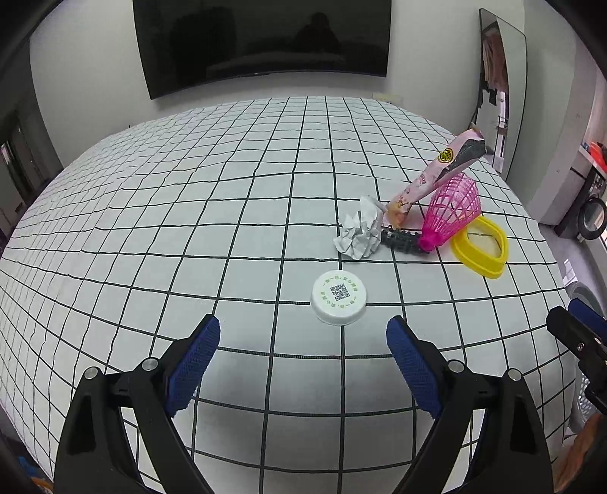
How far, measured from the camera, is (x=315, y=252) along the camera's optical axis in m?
0.191

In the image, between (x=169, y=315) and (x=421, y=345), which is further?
(x=169, y=315)

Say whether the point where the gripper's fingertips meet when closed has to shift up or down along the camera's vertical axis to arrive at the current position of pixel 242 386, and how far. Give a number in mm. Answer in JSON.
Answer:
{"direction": "down", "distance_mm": 49}

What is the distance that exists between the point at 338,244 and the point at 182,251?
0.462 feet

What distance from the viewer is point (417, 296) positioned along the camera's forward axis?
0.163 m

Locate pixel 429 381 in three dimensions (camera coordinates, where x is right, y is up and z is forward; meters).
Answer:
(0.044, -0.045, 0.065)

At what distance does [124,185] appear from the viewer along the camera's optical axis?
28.2cm

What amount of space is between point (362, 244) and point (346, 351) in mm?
80

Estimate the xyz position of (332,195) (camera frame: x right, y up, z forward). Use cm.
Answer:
(3.0, 6.0, 23.5)

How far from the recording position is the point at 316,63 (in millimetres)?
915

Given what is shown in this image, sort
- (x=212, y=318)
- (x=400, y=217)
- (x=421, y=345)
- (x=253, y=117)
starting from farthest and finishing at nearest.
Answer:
(x=253, y=117) > (x=400, y=217) > (x=212, y=318) > (x=421, y=345)

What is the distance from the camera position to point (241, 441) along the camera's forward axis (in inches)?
4.06

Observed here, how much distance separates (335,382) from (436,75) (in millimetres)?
1546

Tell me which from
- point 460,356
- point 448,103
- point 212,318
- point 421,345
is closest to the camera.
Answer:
point 421,345

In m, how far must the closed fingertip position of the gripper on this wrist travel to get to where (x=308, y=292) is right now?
0.039

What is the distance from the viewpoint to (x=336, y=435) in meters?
0.107

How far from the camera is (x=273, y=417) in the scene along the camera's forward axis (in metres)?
0.114

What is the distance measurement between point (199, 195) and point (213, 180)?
3.0 centimetres

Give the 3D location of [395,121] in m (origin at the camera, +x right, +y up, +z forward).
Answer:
(0.190, 0.275, 0.399)

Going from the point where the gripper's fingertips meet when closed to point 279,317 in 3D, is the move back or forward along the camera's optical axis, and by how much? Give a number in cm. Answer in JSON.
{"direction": "forward", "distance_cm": 2.7}

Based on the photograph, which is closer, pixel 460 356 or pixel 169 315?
pixel 460 356

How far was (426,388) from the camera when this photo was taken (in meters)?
0.065

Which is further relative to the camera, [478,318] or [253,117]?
[253,117]

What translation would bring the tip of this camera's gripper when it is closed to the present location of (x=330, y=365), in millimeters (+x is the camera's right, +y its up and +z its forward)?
(17, -36, 5)

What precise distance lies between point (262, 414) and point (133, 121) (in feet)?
6.150

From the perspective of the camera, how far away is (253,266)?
0.604 ft

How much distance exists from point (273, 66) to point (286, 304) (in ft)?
4.227
